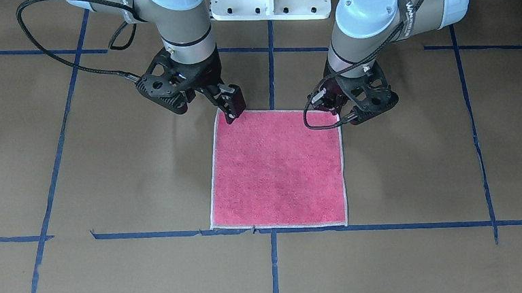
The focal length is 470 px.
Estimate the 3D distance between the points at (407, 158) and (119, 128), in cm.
55.2
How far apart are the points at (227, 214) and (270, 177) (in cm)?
10.4
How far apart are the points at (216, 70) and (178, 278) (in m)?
0.348
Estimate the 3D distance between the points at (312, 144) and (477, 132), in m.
0.328
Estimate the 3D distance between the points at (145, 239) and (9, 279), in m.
0.223
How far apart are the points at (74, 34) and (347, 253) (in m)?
0.723
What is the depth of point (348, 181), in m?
0.878
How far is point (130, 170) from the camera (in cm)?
87.0
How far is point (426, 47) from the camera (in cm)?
101.4
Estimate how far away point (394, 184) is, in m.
0.879
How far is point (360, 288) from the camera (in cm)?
79.8
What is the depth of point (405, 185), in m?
0.882
